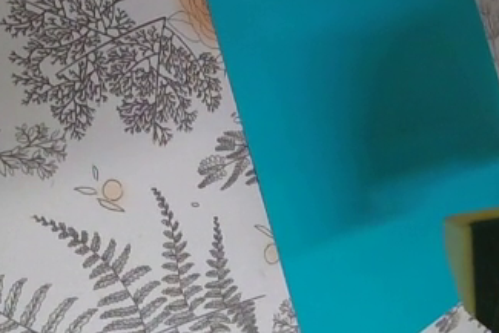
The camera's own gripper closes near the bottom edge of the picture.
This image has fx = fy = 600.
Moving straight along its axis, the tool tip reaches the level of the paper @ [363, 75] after 193 millimeters.
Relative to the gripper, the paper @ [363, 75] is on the right.
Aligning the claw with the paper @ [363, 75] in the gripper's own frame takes 79 millimeters to the right and 41 millimeters down.
